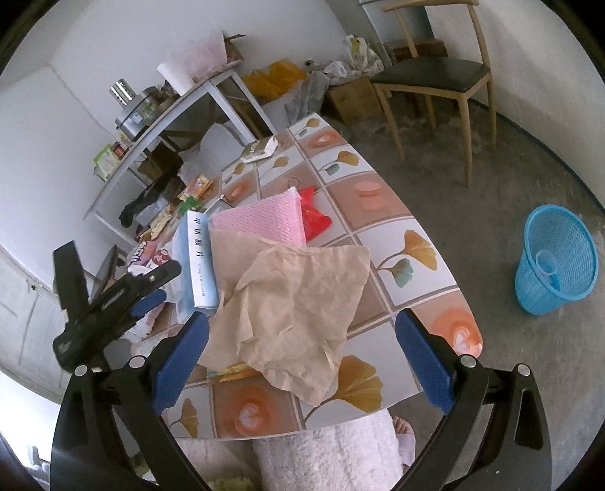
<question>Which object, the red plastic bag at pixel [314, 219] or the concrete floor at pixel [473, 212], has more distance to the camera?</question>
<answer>The more distant is the concrete floor.</answer>
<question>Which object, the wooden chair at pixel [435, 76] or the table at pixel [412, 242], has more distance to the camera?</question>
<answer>The more distant is the wooden chair.</answer>
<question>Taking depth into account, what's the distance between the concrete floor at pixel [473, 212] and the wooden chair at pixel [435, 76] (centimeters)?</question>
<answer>Close to 48.6 cm.</answer>
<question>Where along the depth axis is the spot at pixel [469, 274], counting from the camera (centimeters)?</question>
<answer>Somewhere near 55.5 cm.</answer>
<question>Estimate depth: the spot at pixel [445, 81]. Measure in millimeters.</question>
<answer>It's about 461 mm away.</answer>
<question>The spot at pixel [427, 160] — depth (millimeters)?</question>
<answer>It's 866 mm away.</answer>
